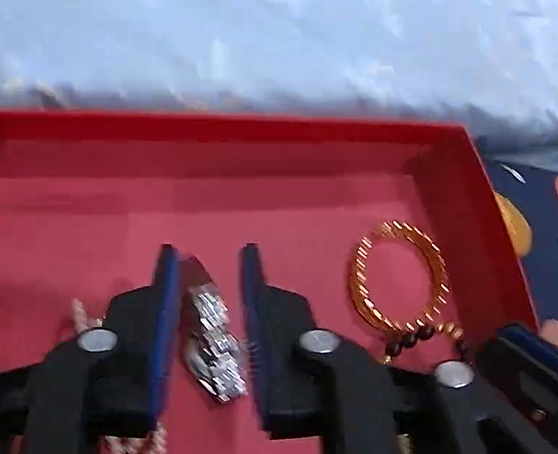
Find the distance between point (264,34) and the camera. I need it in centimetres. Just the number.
21.2

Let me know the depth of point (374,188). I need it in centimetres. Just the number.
24.4

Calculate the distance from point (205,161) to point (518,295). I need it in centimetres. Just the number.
16.6

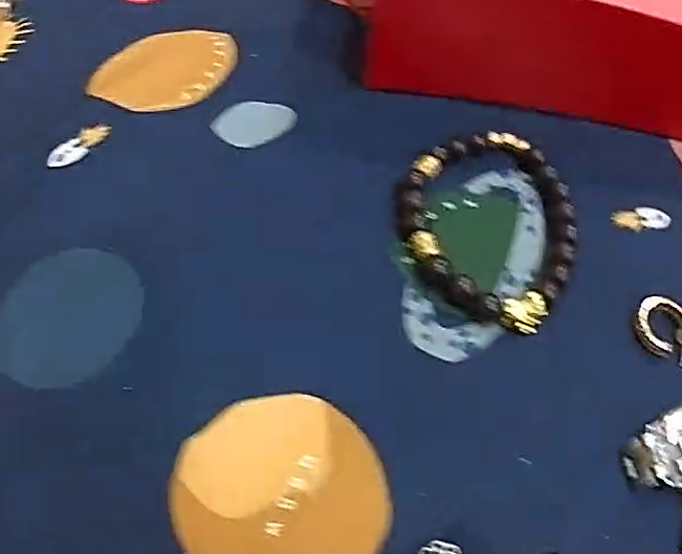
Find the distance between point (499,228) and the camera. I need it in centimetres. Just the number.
18.0

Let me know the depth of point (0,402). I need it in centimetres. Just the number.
13.8

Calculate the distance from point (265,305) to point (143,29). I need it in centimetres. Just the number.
14.6

